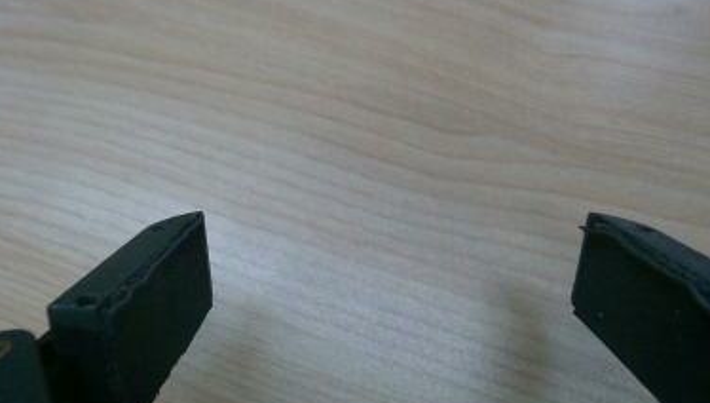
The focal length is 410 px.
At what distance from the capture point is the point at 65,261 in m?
0.124

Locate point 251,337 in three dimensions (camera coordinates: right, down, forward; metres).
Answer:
(-0.029, 0.038, 0.115)

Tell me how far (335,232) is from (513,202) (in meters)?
0.058

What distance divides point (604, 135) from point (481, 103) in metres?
0.044

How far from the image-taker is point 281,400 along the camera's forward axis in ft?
0.353

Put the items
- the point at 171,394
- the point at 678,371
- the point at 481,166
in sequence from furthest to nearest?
the point at 481,166 → the point at 171,394 → the point at 678,371

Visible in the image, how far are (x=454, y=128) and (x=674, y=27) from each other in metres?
0.109

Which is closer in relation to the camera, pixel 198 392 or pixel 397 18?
pixel 198 392

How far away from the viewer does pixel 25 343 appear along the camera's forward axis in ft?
0.188

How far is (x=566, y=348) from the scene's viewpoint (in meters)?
0.113

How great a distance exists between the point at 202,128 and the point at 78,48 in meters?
0.068

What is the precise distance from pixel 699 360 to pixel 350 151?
0.343 ft

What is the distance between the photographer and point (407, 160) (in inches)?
5.52

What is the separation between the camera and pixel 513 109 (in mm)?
150

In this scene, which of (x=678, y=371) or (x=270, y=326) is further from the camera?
(x=270, y=326)

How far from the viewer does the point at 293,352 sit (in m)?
0.113

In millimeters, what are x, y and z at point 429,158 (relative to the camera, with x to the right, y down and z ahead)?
(25, -14, 140)

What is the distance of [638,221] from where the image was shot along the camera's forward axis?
13.0cm

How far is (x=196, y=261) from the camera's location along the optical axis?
84 millimetres

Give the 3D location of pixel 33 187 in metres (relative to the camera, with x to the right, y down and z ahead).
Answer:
(-0.107, -0.005, 0.135)

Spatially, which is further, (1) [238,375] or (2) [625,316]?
(1) [238,375]

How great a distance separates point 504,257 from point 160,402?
0.104 meters

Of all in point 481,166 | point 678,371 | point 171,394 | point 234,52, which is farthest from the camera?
point 234,52
